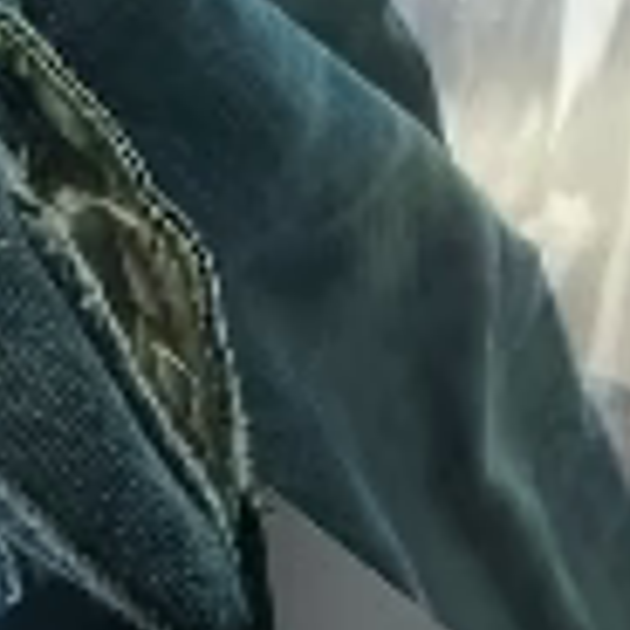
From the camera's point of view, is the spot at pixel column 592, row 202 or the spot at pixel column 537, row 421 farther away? The spot at pixel column 592, row 202.
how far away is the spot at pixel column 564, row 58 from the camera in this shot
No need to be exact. 0.88 metres.
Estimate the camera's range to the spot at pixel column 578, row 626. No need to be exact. 0.73 metres.
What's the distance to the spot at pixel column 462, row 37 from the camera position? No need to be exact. 0.72 metres.
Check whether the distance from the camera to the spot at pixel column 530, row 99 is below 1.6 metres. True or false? True.
